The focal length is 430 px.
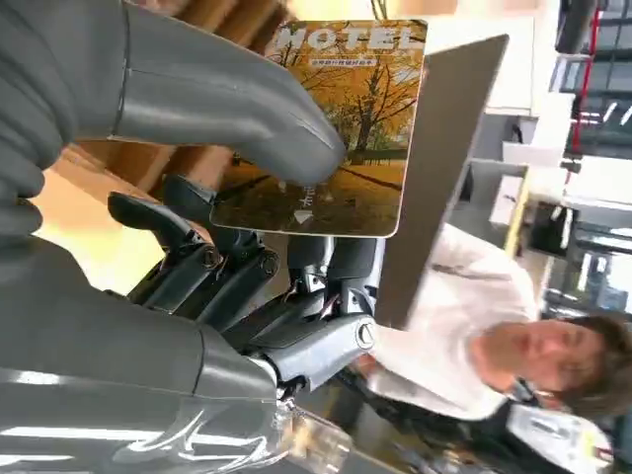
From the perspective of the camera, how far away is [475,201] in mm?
2886

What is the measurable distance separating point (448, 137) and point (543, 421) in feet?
5.669

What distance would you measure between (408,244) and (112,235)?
0.891 feet

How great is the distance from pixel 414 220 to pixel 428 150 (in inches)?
3.50

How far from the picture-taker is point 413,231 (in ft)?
1.323

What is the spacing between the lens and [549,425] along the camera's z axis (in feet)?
5.513

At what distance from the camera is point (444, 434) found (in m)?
1.935

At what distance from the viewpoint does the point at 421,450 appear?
1.966 metres

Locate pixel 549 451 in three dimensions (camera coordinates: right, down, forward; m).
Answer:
(0.927, 0.853, 1.633)

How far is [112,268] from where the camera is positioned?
1.309ft

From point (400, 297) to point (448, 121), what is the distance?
0.679 feet

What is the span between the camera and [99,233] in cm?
38.4

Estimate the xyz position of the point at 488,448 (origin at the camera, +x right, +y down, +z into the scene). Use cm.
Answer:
(74.8, 92.0, 180.3)

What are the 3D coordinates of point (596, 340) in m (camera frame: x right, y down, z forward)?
(0.489, 0.180, 0.715)

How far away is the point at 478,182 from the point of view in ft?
9.611

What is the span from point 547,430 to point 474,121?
1719 mm

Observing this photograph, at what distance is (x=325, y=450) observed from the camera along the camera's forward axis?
54.6 cm

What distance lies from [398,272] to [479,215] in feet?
8.723
